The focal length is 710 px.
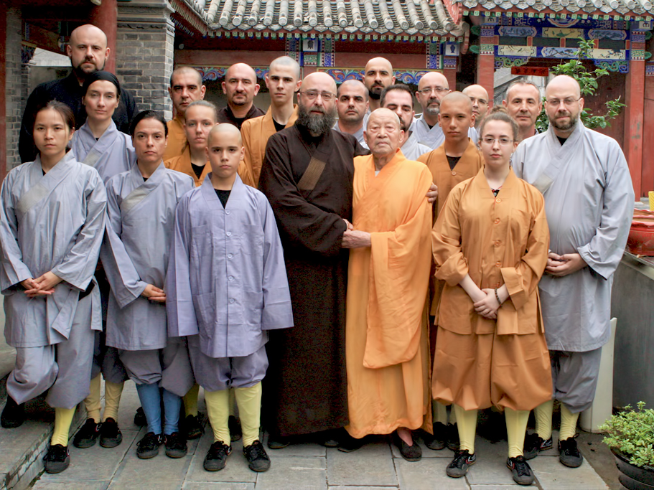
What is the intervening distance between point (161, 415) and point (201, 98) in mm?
1928

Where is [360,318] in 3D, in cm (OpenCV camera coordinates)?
(17, 38, 367)

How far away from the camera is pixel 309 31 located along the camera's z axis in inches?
432

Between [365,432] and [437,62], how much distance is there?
9.01 metres

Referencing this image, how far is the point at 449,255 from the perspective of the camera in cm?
345

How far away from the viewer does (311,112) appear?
365 cm

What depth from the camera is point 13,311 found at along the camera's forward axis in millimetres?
3301

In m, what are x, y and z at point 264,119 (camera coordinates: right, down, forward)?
(-0.36, -0.72, 4.05)

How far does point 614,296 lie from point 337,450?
2.20m

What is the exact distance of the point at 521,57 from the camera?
456 inches

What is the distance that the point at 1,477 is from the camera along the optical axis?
308 cm

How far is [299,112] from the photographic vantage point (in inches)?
145

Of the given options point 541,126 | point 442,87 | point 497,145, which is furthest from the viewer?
point 541,126

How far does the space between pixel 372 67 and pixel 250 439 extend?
2610 millimetres

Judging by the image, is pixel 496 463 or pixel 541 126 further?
pixel 541 126

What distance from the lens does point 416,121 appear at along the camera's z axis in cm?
471

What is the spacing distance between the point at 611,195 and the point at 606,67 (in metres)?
9.49

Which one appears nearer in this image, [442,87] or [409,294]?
[409,294]

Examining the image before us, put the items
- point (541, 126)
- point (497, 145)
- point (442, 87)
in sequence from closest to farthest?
point (497, 145)
point (442, 87)
point (541, 126)

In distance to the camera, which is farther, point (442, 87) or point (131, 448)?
point (442, 87)

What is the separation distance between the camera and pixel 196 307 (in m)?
3.42

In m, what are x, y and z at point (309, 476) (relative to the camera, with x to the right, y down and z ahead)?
(-0.08, 1.11, 3.40)

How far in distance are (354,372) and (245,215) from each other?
999 millimetres
